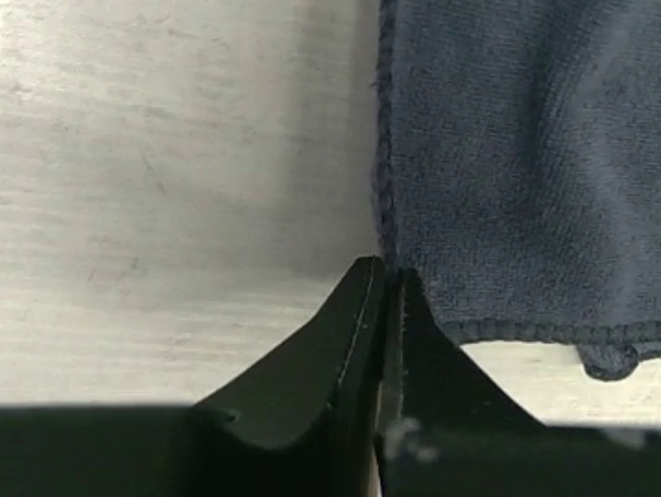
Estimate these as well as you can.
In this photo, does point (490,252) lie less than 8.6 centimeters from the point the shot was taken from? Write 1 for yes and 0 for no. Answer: 0
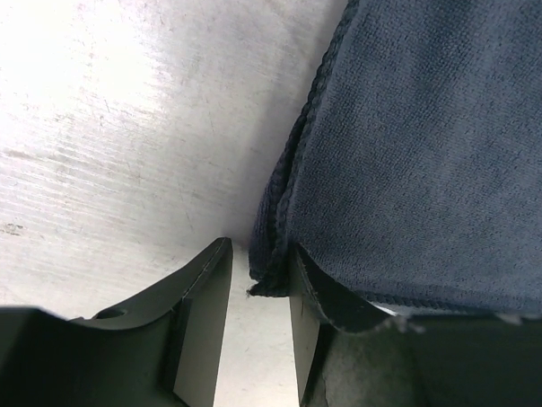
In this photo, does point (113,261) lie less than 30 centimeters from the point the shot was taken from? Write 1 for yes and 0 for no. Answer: 1
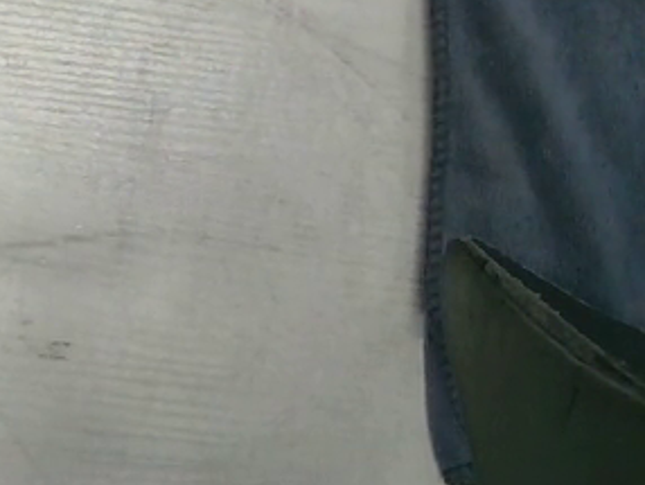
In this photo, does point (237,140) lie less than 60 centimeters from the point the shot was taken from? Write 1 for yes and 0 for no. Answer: 1
